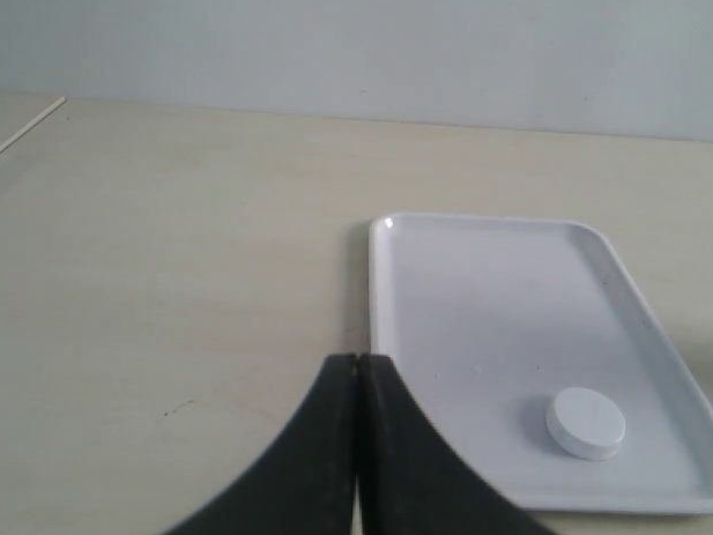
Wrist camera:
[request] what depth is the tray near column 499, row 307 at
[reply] 41 cm
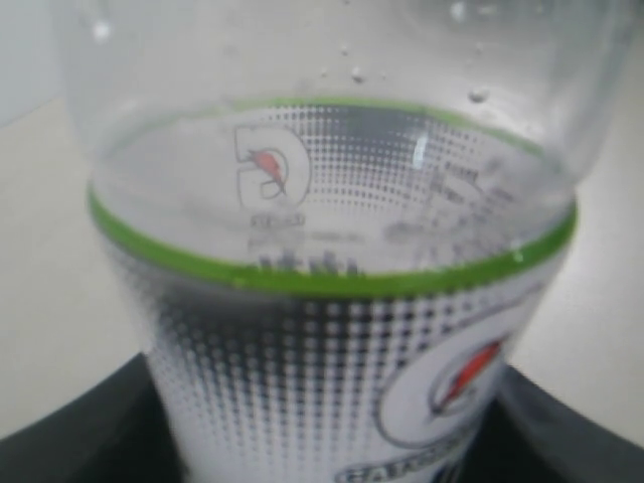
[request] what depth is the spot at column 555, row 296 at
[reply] 23 cm
